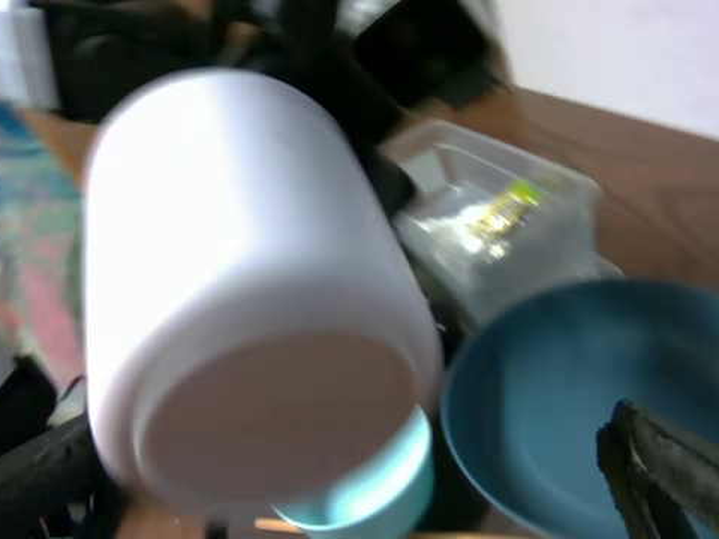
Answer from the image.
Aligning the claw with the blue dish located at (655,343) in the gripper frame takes 21.1 centimetres right and 12.1 centimetres down.
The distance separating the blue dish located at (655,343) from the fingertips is 32.8 centimetres.
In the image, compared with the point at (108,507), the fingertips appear higher.
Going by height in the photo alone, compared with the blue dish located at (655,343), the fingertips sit lower.
